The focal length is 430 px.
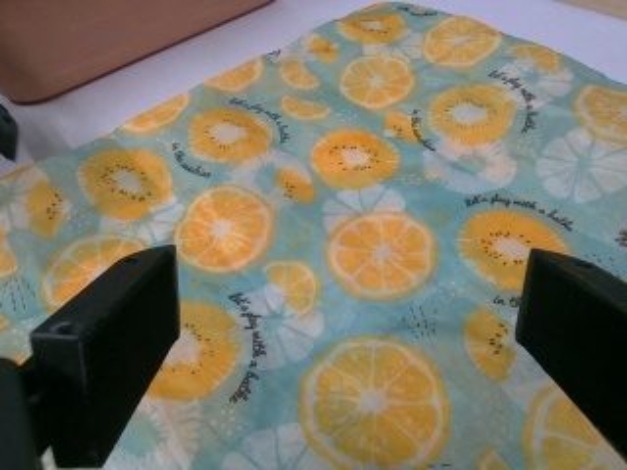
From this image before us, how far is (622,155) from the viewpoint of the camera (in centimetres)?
21.0

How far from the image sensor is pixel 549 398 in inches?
5.97

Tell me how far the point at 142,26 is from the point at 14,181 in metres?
0.162

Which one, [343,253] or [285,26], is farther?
[285,26]

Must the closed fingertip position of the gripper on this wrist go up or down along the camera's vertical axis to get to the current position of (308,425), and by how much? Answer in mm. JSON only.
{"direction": "down", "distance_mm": 63}

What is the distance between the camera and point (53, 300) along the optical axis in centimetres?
19.4

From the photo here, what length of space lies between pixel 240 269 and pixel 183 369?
0.167 ft

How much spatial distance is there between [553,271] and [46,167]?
0.238 m

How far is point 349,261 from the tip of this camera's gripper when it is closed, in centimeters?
8.6

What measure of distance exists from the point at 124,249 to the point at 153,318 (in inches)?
5.51

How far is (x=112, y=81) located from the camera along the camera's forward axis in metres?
0.314

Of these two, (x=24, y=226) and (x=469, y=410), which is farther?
(x=24, y=226)

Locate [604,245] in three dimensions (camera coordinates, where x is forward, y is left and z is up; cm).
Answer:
(19.1, -13.0, -0.5)

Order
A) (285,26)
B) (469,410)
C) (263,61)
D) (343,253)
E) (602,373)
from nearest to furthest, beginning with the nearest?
(602,373)
(469,410)
(343,253)
(263,61)
(285,26)

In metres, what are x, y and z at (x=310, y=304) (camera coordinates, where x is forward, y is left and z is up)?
(0.185, 0.001, -0.030)

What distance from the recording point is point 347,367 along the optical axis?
0.546ft

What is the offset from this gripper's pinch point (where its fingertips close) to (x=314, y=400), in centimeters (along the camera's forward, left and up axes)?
(4.6, 0.6, -5.5)

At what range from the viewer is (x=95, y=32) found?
0.293 meters

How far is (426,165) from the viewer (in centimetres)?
23.2

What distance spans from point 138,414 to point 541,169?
219 millimetres

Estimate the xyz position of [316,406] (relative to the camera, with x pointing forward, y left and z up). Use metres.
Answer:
(0.158, -0.001, -0.063)

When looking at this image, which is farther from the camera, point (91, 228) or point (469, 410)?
point (91, 228)

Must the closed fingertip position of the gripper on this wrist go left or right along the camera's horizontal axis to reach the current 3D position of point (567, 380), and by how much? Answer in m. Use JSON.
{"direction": "right", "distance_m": 0.044}

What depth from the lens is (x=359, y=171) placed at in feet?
0.762

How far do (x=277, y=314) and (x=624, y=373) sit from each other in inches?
5.15

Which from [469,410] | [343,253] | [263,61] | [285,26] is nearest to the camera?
[469,410]

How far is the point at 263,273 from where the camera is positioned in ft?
0.644
